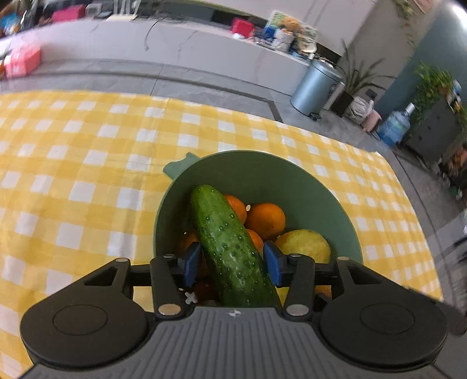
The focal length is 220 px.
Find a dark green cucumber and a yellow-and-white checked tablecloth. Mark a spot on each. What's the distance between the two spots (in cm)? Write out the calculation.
Dark green cucumber: at (228, 242), depth ≈ 13.3 cm
Yellow-and-white checked tablecloth: at (88, 163), depth ≈ 21.7 cm
Offset across the image ≈ 18.4 cm
Depth offset = 21.7 - 13.3 = 8.4 cm
Distance = √(offset across the image² + depth offset²) = √(18.4² + 8.4²) = 20.2 cm
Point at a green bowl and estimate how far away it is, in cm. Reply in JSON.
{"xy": [248, 157], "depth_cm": 18.7}
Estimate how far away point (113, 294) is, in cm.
6.2
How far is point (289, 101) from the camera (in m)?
1.493
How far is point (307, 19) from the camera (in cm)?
121.9
